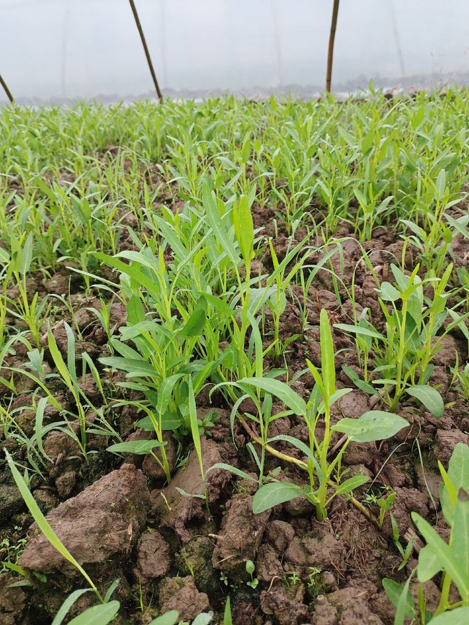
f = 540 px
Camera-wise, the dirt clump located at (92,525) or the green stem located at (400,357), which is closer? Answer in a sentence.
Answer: Between the dirt clump located at (92,525) and the green stem located at (400,357), the lens is nearest to the dirt clump.
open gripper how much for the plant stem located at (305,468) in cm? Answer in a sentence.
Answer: Width-wise, the plant stem located at (305,468) comes in at 0.6 cm.
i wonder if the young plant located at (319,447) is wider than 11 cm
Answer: Yep.
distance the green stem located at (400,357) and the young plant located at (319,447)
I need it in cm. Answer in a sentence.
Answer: The actual distance between the green stem located at (400,357) and the young plant located at (319,447) is close to 15.8 cm.
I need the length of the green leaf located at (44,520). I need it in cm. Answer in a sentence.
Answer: Based on the photo, the length of the green leaf located at (44,520) is estimated at 12.6 cm.
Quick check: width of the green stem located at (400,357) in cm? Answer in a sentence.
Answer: The physical width of the green stem located at (400,357) comes out to 0.7 cm.
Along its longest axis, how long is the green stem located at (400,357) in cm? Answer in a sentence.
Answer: Physically, the green stem located at (400,357) is about 12.0 cm in length.
